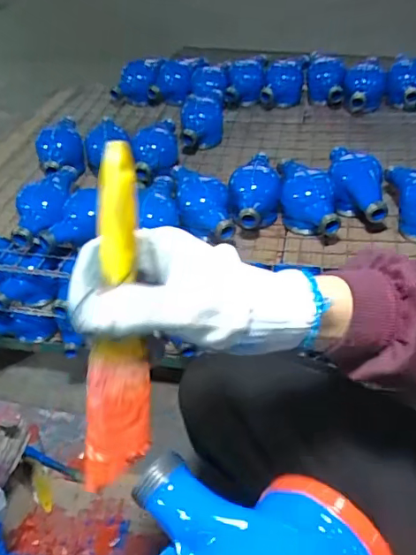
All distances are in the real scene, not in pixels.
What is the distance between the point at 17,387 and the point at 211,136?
0.662m

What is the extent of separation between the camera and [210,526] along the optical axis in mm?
238

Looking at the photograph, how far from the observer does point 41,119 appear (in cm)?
115.3

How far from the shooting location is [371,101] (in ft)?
3.574

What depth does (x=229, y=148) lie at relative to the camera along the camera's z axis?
3.307 feet

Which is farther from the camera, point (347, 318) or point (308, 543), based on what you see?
point (347, 318)

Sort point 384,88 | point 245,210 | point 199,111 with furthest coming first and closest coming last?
point 384,88 > point 199,111 > point 245,210

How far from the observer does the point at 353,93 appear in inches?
42.18

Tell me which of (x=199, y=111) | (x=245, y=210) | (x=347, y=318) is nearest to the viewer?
(x=347, y=318)

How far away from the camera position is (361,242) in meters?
0.771

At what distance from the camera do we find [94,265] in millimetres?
256

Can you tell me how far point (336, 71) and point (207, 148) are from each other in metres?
0.372

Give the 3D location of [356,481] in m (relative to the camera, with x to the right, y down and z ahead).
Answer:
(0.127, 0.174, 0.419)

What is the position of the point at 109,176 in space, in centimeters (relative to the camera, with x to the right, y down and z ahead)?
(-5.1, -5.2, 25.2)

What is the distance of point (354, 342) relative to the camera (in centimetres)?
31.4

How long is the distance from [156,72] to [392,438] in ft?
3.177

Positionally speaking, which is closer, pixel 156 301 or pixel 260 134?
pixel 156 301

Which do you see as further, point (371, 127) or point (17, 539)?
point (371, 127)

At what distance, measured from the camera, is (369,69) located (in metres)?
1.082

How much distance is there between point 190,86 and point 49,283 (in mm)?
618

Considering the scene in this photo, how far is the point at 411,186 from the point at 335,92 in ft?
1.520

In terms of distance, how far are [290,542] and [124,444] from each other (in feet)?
0.306

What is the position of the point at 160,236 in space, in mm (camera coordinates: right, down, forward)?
(-27, -23, 278)
